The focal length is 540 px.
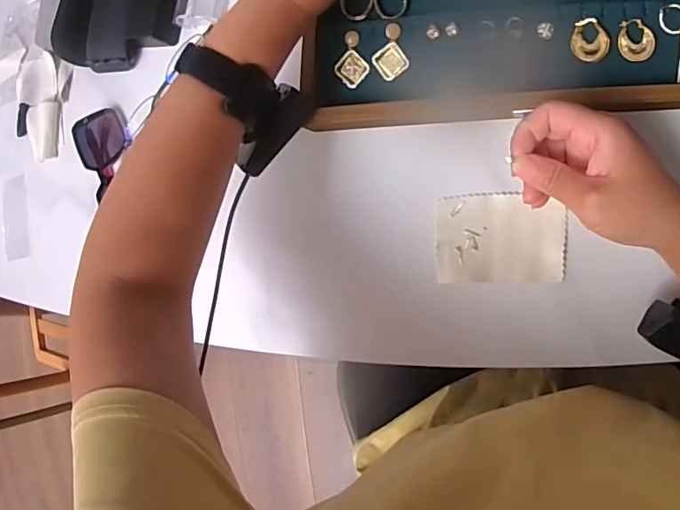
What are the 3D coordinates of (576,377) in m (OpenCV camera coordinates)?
(0.197, 0.113, 0.434)

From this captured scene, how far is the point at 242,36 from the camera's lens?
32.6 cm

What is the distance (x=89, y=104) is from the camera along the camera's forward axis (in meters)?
0.535

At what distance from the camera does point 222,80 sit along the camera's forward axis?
0.323 meters

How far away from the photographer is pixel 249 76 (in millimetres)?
327

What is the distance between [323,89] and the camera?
410mm

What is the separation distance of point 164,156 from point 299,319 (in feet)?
0.615

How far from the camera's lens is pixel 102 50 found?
0.513 meters

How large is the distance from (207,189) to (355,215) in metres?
0.134

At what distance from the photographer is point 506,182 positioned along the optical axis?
0.376 m

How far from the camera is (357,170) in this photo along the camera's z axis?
1.400 ft

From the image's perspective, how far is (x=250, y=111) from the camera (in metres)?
0.340

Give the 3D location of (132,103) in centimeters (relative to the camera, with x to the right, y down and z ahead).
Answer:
(-22.5, -14.1, 52.3)

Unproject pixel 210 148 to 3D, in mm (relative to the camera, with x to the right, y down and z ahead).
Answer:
(-82, -61, 326)

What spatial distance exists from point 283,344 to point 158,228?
175 millimetres
